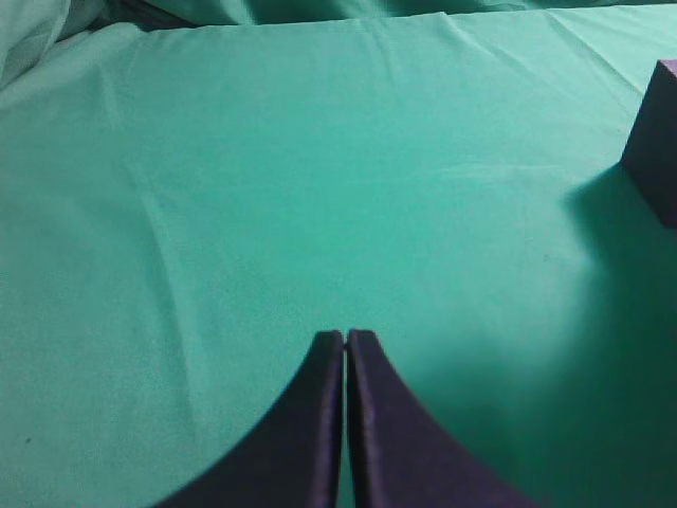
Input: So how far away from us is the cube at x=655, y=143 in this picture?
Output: 33.4 cm
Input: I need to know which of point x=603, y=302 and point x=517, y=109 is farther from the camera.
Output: point x=517, y=109
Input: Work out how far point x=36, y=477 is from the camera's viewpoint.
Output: 23.6 cm
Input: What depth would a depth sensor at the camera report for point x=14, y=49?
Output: 48.9 cm
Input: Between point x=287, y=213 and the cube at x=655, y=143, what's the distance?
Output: 24.2 cm
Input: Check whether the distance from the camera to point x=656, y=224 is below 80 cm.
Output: yes
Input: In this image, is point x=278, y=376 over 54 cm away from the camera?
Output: no
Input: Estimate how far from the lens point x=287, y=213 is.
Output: 36.0 cm
